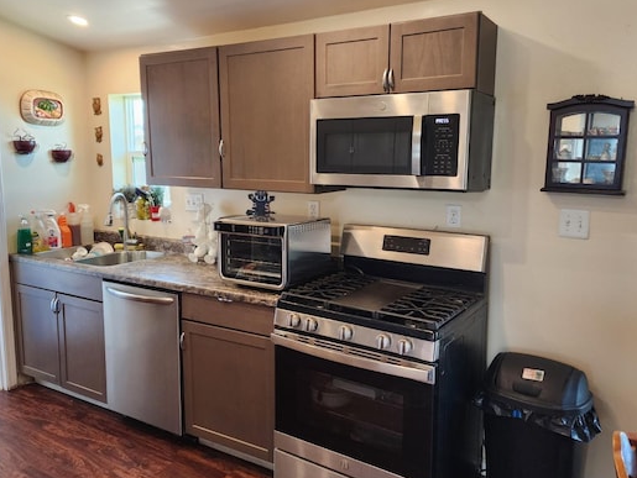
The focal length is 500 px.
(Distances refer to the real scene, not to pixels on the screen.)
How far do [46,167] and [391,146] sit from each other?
8.42 ft

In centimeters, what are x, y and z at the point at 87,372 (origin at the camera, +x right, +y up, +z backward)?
(-138, -80, -301)

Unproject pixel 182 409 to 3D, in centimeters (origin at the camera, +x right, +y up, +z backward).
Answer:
(-71, -89, -262)

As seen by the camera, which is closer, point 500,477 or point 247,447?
point 500,477

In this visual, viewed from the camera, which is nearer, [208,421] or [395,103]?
[395,103]

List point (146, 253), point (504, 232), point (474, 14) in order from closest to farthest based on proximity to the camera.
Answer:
point (474, 14)
point (504, 232)
point (146, 253)

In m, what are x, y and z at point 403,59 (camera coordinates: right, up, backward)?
(0.35, 0.74, -2.06)

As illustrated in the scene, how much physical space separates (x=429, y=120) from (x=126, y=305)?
6.01 feet

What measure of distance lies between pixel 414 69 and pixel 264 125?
0.82 meters

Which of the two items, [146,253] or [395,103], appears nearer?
[395,103]

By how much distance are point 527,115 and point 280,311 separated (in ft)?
4.47

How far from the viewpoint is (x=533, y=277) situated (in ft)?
7.23

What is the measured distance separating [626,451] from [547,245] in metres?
1.18

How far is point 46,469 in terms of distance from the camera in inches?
97.4

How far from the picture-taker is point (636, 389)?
2.05 meters

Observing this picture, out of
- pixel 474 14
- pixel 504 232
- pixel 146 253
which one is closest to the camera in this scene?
pixel 474 14

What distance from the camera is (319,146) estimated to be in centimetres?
228

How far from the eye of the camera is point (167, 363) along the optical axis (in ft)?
8.58

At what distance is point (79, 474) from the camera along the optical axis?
243 cm

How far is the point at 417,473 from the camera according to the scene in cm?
187

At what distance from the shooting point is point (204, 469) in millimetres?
2480

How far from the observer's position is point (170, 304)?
8.37 feet

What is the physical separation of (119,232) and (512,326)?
8.88ft
